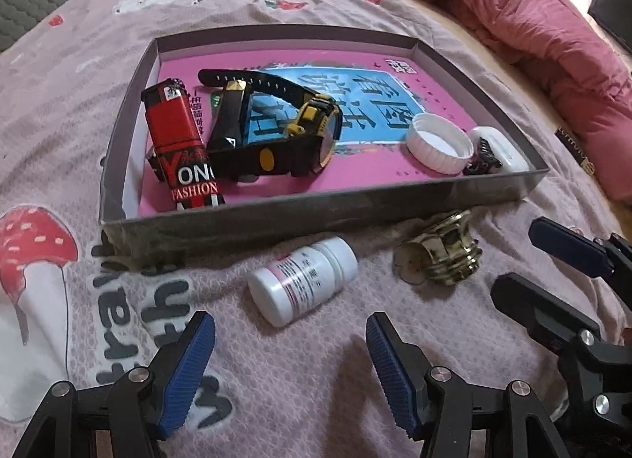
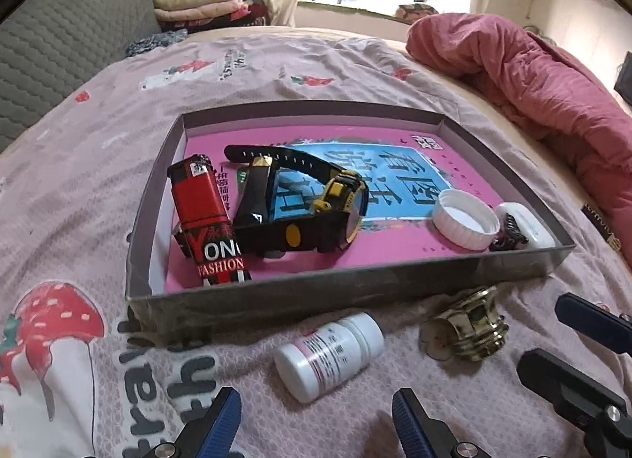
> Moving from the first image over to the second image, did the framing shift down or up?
up
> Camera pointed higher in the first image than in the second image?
no
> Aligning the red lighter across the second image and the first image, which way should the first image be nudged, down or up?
down
